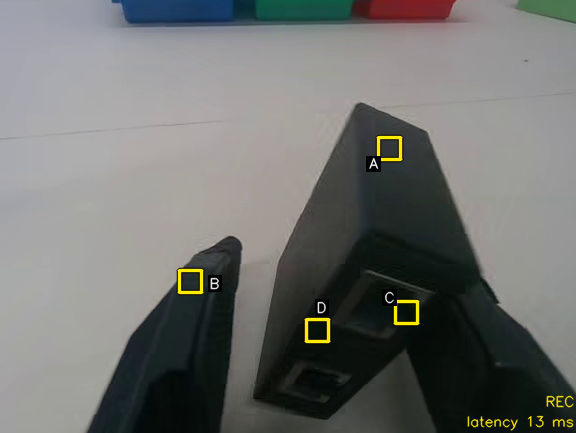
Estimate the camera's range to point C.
About 6.4 centimetres from the camera.

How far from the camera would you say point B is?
Approximately 7.0 centimetres.

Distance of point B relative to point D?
2.6 centimetres or so.

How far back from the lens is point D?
Close to 6.9 centimetres.

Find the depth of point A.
About 7.9 centimetres.

